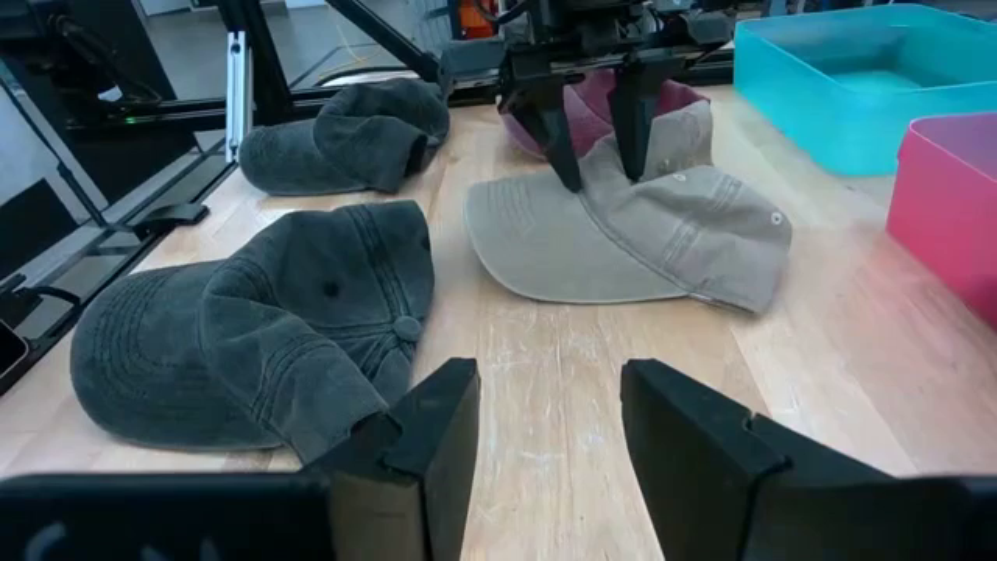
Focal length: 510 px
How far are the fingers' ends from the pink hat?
Something like 40.2 cm.
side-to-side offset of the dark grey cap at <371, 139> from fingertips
Just about 12.7 cm left.
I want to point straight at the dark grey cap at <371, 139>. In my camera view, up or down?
It's up.
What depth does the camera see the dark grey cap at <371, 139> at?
About 44.9 cm from the camera.
